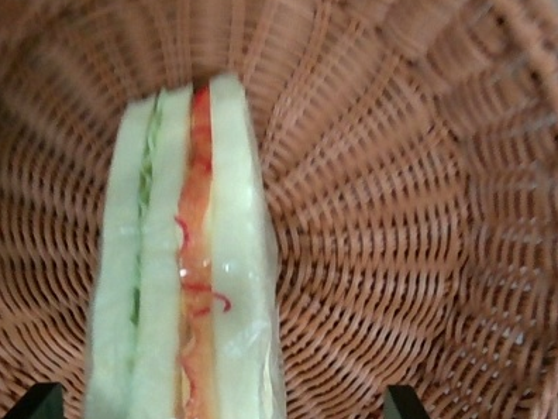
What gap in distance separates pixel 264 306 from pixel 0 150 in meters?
0.14

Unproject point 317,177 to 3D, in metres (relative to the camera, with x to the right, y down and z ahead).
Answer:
(0.016, -0.013, 0.224)

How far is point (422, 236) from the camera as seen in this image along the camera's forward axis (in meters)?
0.23

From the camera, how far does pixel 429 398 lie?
0.24m

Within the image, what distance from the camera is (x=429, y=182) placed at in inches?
8.86

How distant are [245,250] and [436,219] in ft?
0.33

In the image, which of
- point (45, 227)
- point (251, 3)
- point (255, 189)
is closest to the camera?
point (255, 189)

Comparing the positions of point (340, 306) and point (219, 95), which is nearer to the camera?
point (219, 95)

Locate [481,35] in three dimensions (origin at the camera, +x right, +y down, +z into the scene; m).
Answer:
(0.067, -0.058, 0.184)

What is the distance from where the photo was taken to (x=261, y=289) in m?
0.16

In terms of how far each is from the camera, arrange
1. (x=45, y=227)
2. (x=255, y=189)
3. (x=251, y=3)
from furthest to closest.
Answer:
(x=45, y=227) > (x=251, y=3) > (x=255, y=189)

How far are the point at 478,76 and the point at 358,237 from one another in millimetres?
78

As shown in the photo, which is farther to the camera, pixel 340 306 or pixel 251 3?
pixel 340 306

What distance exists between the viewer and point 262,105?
21.9 centimetres

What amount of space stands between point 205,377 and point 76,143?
4.89 inches

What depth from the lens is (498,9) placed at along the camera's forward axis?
0.564 ft

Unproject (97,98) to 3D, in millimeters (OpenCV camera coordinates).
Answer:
(-73, -45, 220)

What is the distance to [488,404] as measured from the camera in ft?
0.72

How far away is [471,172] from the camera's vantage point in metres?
0.22

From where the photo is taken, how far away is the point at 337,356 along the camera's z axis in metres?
0.24

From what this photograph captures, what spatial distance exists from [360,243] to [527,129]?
78 millimetres

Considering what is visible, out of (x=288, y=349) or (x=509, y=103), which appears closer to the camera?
(x=509, y=103)

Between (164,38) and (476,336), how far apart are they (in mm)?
176
